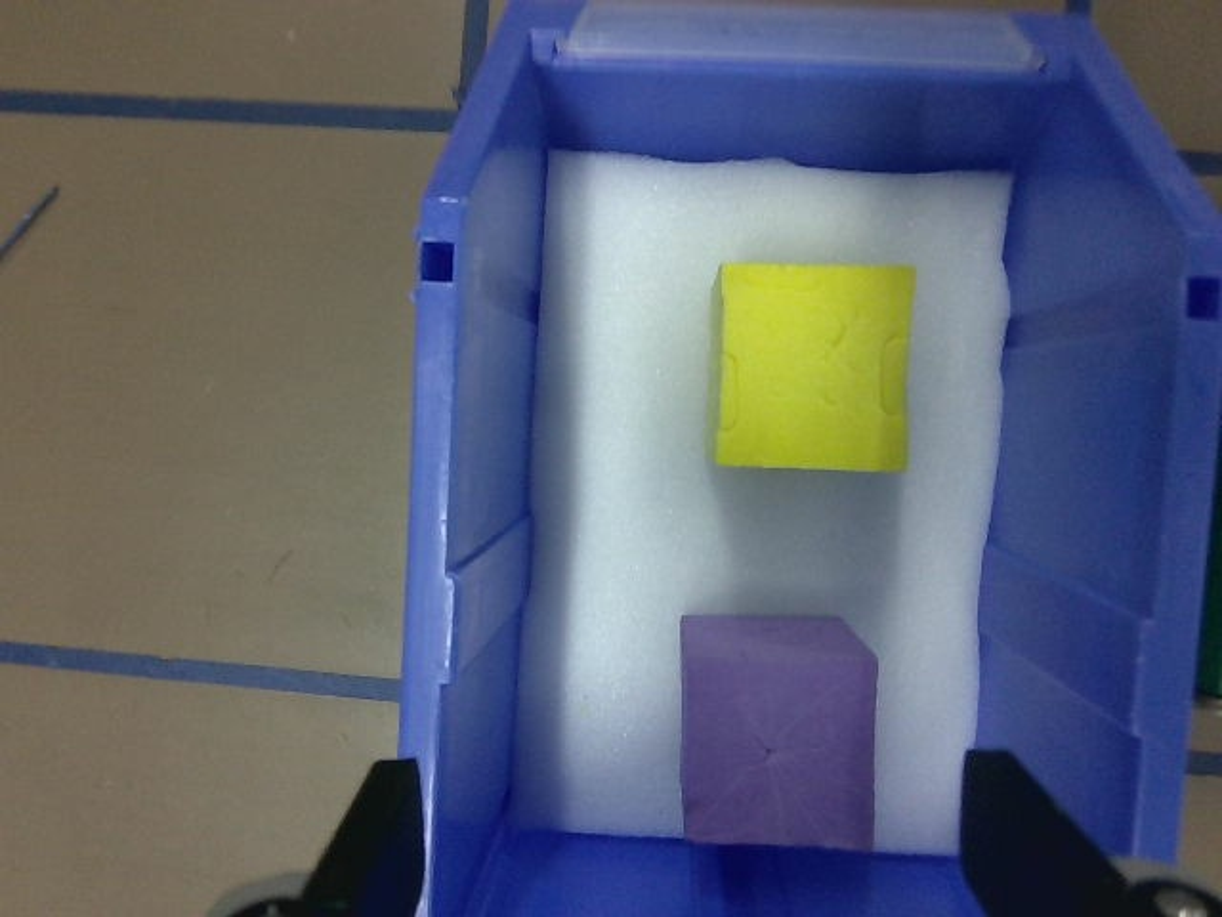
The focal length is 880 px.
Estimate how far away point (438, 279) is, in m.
0.23
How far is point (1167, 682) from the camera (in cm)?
22.2
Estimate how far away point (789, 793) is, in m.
0.27
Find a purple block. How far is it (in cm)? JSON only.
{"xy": [779, 730], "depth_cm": 27.2}
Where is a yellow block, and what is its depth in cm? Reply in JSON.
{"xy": [816, 367], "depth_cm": 26.9}
